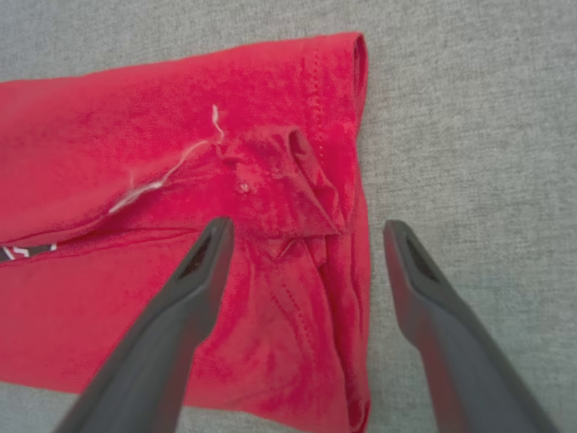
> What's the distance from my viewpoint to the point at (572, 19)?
approximately 11.1 centimetres
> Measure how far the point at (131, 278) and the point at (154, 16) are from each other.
approximately 11.8 centimetres
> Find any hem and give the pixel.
(295, 173)
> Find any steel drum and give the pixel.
not in view
